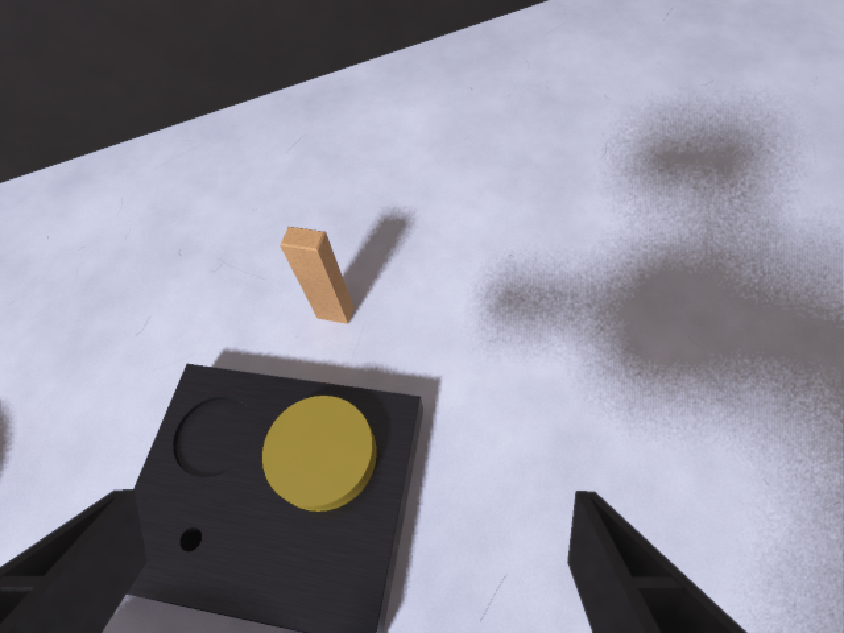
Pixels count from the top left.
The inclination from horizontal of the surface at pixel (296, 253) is 89 degrees.
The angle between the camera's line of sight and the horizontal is 60 degrees.
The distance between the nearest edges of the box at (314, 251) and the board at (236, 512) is 4.1cm.
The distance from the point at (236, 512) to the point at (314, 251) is 11.6cm.
